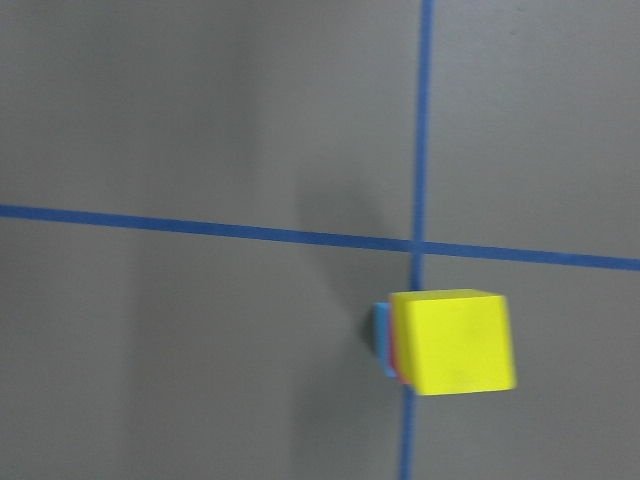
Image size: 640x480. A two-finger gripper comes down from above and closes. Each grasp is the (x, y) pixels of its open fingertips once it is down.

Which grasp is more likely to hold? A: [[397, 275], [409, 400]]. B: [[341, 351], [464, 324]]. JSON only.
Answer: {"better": "A", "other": "finger_hits_object"}

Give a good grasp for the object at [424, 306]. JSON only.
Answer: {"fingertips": [[437, 273], [449, 396]]}

